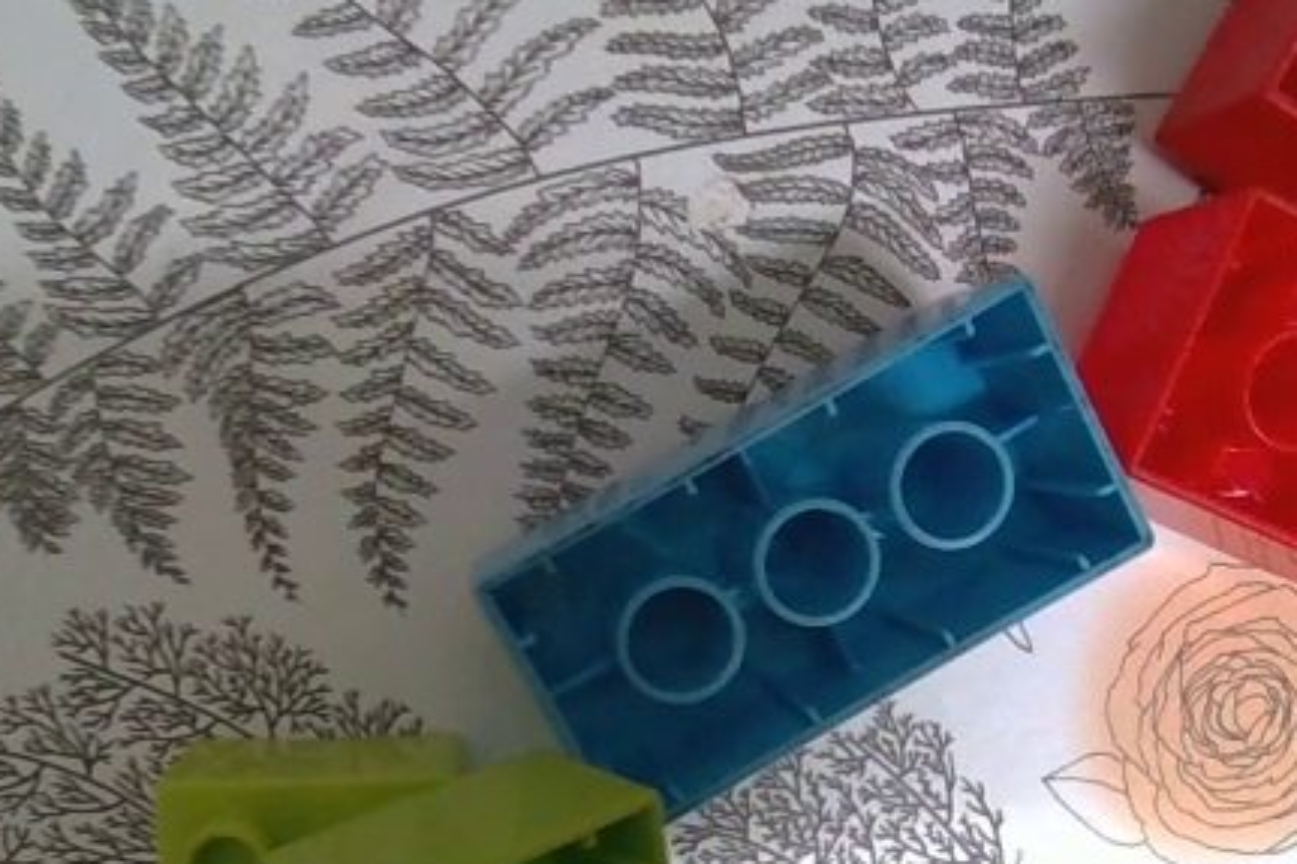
### Calculate the distance from the long red lego at 1286,377 to the blue lego at 904,504. Report lengths in cm. Digits only.
4.4

### To grasp the blue lego at 904,504, what opening width is needed? Report lengths in cm. Digits only.
3.2

### What's the biggest dimension of the blue lego at 904,504? Report lengths in cm. Digits only.
6.4

### Looking at this photo, what's the depth of the blue lego at 904,504? Report lengths in cm. Digits only.
12.6

